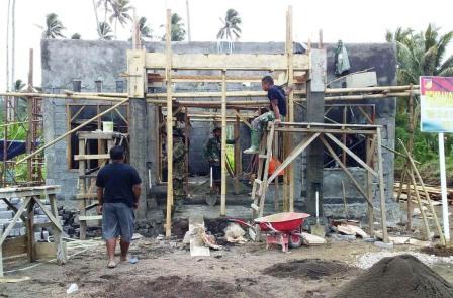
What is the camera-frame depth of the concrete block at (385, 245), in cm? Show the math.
Edges: (374, 244), (393, 246)
Real size across the line of sight ≈ 37.7 cm
Size in the image = √((393 − 374)² + (246 − 244)²) = 19 px
Focal length ≈ 480 px
Distance from the camera = focal length × real size / size in the image = 480 × 37.7 / 19 = 952.4 cm
